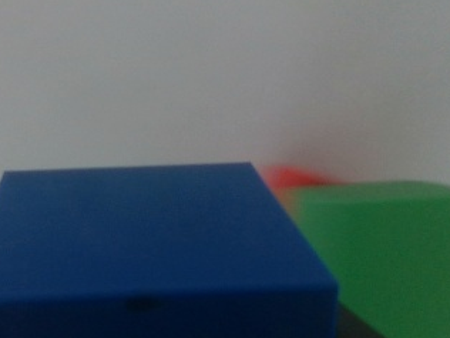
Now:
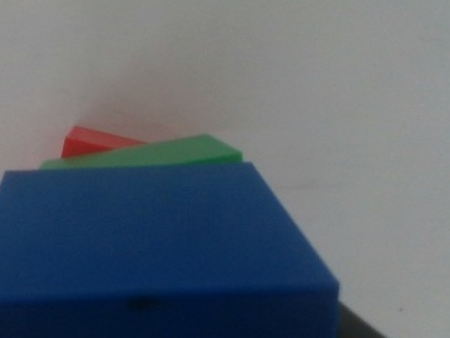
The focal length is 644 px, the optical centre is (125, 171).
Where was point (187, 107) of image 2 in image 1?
[402, 153]
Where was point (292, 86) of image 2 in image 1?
out of view
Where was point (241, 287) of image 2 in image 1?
on the gripper
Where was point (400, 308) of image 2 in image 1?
out of view
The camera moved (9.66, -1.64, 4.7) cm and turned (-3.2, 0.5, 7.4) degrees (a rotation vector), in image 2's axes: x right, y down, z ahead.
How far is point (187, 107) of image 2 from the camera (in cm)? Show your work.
In image 1: (402, 153)
Lens distortion: small
With the camera's turn undone = (402, 153) rotated by (3.2, -0.5, -7.4) degrees = (390, 82)
Shift in x = 390 - 187 = 203 px
Pixels from centre = 390 - 125 = 265 px
Depth = (focal length * move right - pixels from centre * move ahead) / shift = (644 * 9.66 - 265 * 4.7) / 203 = (6221.04 - 1245.5) / 203 = 4975.54 / 203 = 24.5 cm
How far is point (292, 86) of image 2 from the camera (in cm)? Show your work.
In image 1: out of view, so can't triangulate
Depth by eye ≈ 24.9 cm
